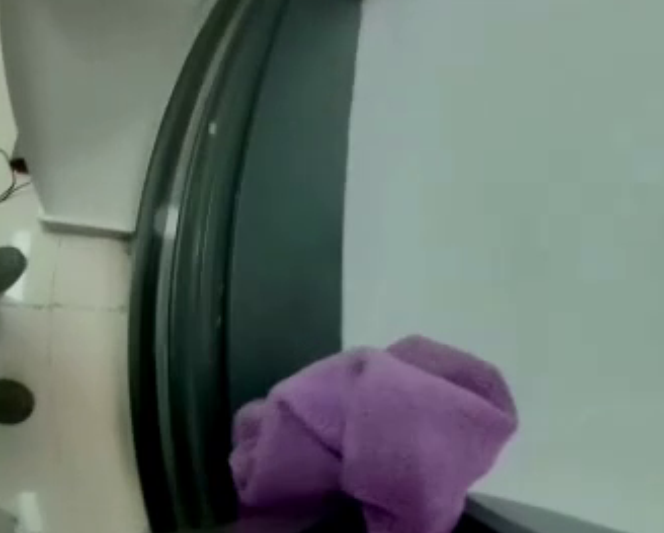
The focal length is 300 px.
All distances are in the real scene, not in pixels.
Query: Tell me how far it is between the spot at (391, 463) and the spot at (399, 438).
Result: 0.7 centimetres
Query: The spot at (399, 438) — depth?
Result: 7.1 centimetres
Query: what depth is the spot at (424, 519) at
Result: 6.2 centimetres
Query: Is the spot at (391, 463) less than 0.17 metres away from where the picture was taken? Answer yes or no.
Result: yes
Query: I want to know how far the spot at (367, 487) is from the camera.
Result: 6.9 centimetres
